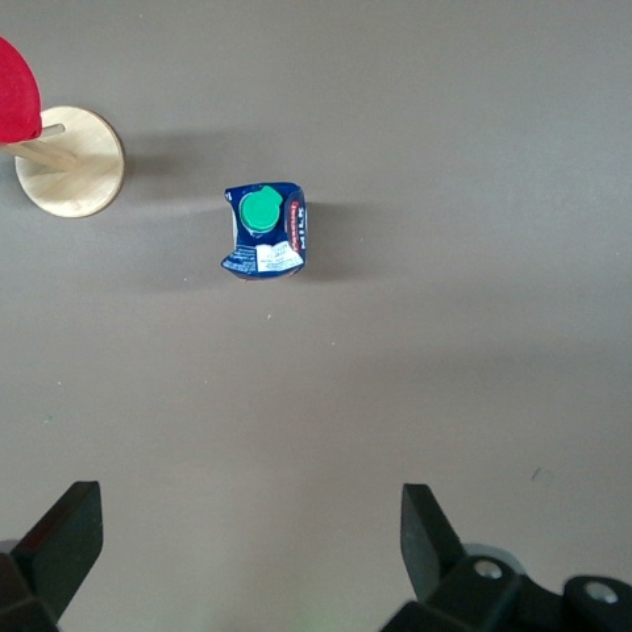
fingers to the green cap forward along the gripper's pointing direction = 25.6 cm
the green cap up/down offset (gripper frame) = 13.4 cm up
